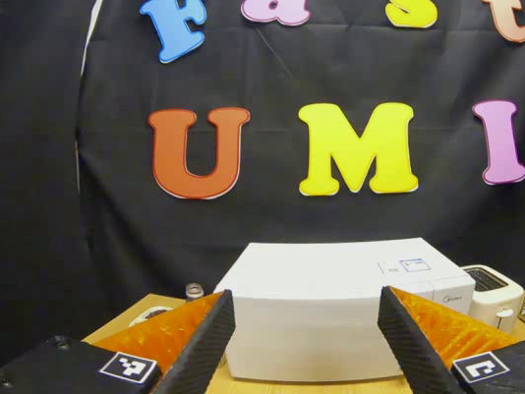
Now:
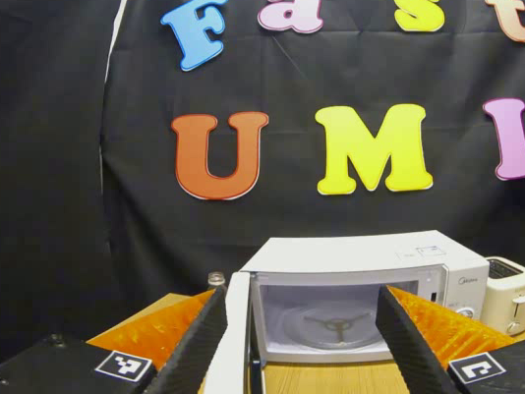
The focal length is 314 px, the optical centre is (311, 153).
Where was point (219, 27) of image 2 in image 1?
[201, 17]
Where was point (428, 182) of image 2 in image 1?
[413, 184]
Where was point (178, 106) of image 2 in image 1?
[156, 100]
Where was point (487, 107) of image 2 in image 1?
[477, 109]
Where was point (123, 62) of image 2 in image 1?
[100, 53]
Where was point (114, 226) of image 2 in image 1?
[92, 225]
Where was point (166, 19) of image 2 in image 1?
[146, 8]
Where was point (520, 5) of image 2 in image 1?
[517, 4]
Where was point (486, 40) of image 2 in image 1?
[479, 39]
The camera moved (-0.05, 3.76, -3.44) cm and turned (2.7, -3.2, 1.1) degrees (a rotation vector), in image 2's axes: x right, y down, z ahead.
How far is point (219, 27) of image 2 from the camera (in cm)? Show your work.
Match in image 1: (201, 17)
Lens distortion: too large to triangulate
Depth ≈ 93.5 cm
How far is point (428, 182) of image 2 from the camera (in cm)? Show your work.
Match in image 1: (413, 184)
Lens distortion: too large to triangulate
Depth ≈ 83.0 cm
